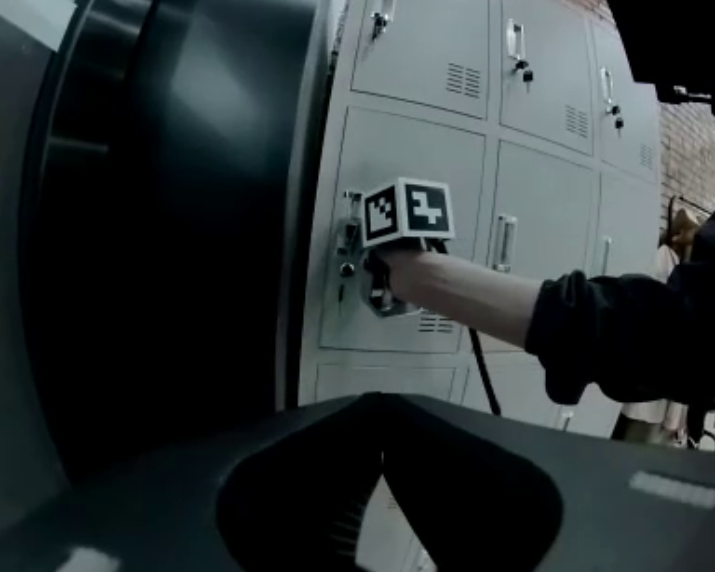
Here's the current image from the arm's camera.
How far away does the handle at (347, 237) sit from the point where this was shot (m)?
I'd say 0.458 meters.
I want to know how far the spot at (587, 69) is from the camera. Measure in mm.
Roughly 428 millimeters from the viewpoint.
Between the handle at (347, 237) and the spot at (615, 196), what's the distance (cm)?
~64.1 centimeters
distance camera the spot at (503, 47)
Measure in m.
It's about 0.410 meters away.
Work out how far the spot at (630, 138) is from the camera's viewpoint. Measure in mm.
Approximately 467 millimeters.
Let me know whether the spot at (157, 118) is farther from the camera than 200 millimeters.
yep
